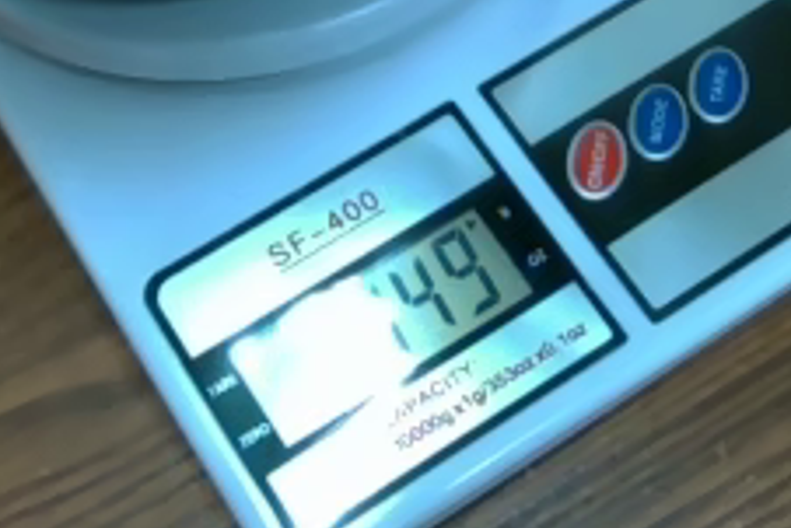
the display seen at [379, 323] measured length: 0.051m
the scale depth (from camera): 0.211m
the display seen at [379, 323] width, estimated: 0.021m
